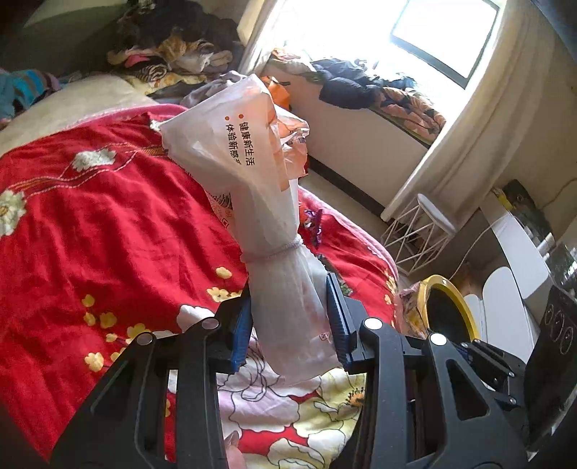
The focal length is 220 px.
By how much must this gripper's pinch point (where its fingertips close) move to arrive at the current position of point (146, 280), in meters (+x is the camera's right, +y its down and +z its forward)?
(-0.147, 0.018, 0.061)

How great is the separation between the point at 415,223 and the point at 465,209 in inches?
16.70

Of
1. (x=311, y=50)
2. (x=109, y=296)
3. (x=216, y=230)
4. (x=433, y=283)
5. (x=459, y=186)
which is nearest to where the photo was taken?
(x=109, y=296)

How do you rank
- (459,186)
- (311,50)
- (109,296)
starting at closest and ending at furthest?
1. (109,296)
2. (459,186)
3. (311,50)

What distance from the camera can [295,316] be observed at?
9.9 centimetres

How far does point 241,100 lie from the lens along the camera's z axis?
75mm

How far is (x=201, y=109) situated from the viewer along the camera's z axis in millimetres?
71

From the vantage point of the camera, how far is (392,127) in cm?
125.6

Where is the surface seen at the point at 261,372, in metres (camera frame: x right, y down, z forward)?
(-0.027, 0.143, 0.187)

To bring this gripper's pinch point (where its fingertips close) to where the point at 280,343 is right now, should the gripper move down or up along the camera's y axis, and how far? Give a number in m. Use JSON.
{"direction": "down", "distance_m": 0.022}

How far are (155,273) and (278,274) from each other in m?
0.18

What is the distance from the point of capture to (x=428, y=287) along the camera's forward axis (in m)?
0.34

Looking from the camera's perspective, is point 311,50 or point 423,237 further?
point 311,50

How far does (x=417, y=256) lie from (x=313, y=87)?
1368 mm

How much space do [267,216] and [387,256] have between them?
43.0 centimetres

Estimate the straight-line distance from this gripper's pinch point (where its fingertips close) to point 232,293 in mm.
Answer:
138

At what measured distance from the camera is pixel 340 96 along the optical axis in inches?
50.88

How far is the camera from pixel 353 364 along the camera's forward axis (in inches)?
2.46

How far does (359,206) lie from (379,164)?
1.171ft

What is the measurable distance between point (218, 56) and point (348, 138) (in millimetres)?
1199

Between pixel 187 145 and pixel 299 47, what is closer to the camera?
pixel 187 145

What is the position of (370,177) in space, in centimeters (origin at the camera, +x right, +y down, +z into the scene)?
(60.2, -38.0, 151.4)

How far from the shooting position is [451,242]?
4.162 ft

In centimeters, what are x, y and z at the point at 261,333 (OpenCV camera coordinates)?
(-1.4, 5.2, 10.2)

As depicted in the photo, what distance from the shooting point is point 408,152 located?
4.163 ft

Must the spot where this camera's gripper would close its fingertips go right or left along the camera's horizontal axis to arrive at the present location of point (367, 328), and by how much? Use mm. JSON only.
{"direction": "right", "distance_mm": 30}

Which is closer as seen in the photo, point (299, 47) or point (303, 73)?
point (303, 73)
